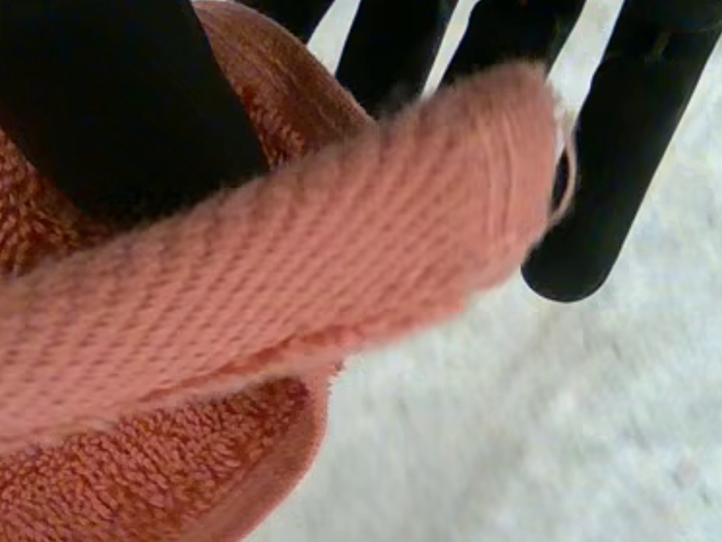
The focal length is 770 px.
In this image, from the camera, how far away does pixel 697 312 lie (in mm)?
595

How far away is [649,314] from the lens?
1.956 ft

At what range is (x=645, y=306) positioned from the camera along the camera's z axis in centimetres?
59.8

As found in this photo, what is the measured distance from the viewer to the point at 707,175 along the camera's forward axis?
640 millimetres

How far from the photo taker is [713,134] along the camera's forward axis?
65.1cm
